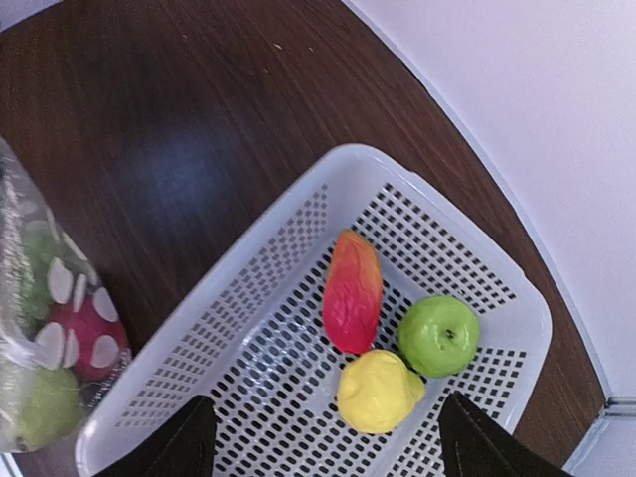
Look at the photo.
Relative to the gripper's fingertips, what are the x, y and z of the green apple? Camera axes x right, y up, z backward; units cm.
(9.7, -2.9, -17.3)
